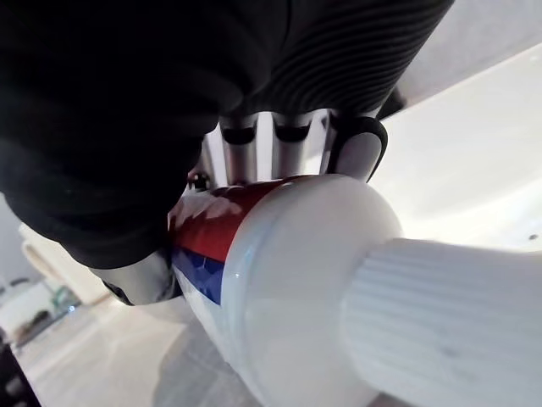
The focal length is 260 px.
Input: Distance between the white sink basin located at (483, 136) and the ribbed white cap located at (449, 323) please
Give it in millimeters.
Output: 298 mm
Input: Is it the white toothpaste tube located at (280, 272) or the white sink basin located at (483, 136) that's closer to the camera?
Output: The white toothpaste tube
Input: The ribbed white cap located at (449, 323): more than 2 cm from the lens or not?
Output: Yep
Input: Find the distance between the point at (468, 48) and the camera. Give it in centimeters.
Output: 31.2 cm
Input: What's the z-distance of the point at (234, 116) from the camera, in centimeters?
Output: 10.0 cm
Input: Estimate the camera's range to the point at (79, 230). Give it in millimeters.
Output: 62 mm
